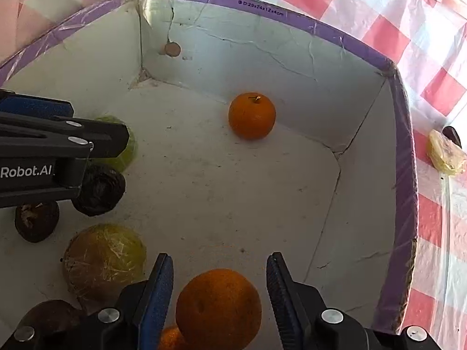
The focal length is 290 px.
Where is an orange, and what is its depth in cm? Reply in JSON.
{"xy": [251, 116], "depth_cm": 24.5}
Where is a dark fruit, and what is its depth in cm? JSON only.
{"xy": [36, 221], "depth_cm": 19.0}
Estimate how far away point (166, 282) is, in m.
0.105
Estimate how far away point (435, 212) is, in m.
0.244
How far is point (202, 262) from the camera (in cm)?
20.5
